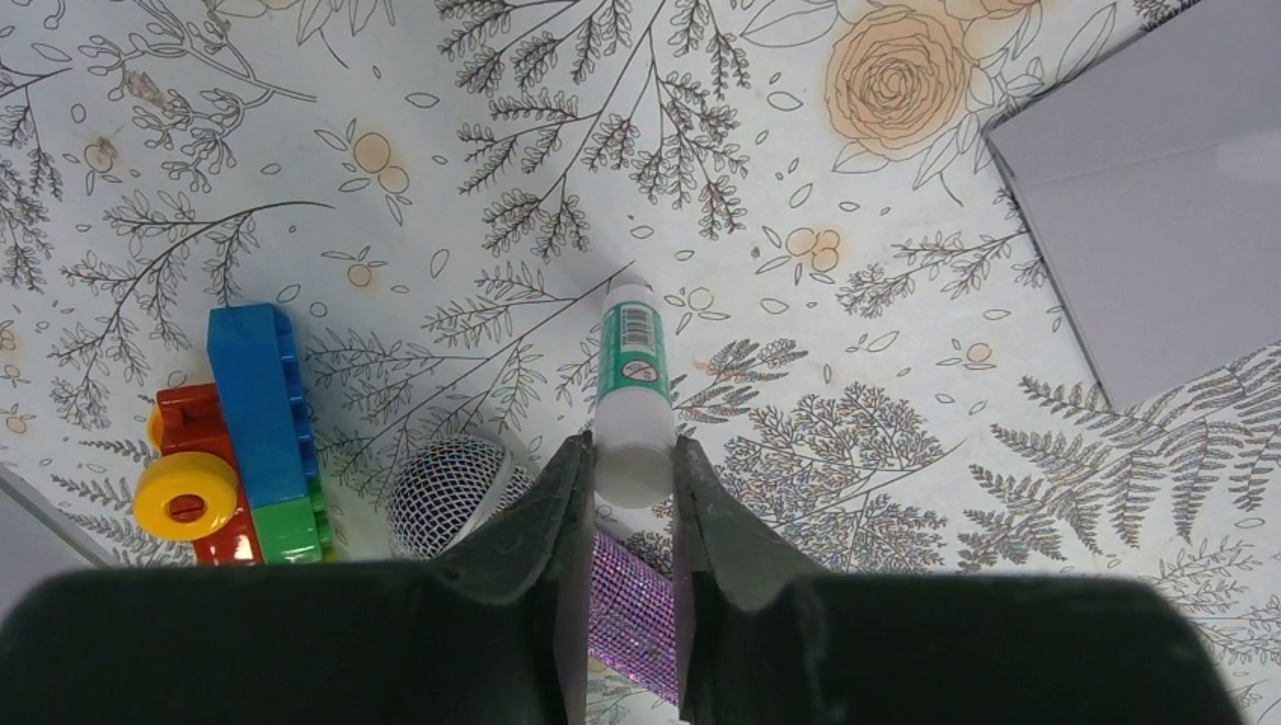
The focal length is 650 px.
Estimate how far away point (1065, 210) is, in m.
0.19
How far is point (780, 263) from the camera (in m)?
0.21
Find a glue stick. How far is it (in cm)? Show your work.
Position in the image: (633, 429)
Edge pixels: (598, 391), (669, 391)
Apparent size = 669 - 598 = 71 px
Actual size ~ 1.7 cm
Depth = focal length * actual size / apparent size = 650 * 1.7 / 71 = 15.6 cm
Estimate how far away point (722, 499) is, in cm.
10.4
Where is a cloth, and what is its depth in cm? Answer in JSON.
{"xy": [366, 162], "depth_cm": 20.3}
